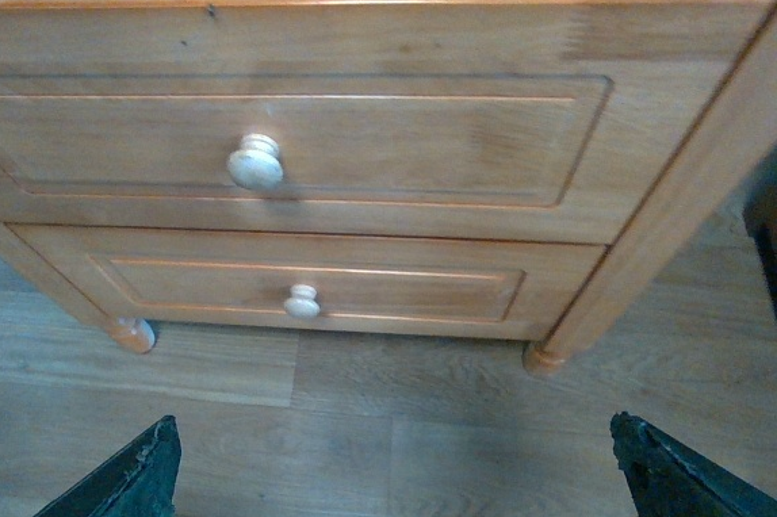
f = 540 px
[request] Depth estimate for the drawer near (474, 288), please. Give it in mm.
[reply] 373 mm
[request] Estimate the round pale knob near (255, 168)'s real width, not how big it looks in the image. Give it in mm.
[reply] 24 mm
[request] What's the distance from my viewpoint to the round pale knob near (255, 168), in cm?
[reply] 25.3 cm
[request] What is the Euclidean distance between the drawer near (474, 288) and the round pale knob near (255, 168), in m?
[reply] 0.186 m
